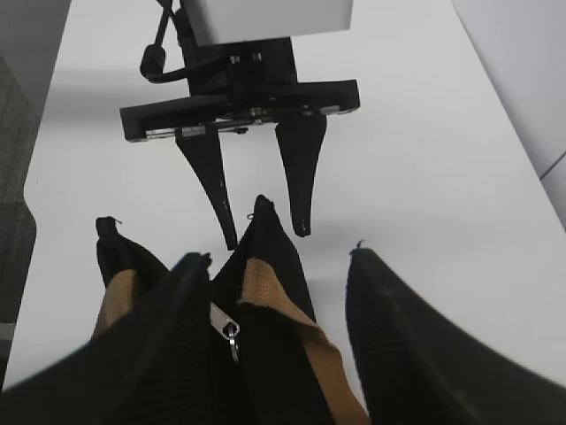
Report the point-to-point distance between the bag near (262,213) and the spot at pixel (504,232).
About 320 millimeters, straight-line.
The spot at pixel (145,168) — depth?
Around 501 millimeters.
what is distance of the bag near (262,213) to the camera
Roughly 258 millimeters from the viewpoint.
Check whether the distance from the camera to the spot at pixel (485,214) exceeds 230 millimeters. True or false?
true
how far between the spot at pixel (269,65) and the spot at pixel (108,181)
Around 311 millimeters, point to point.
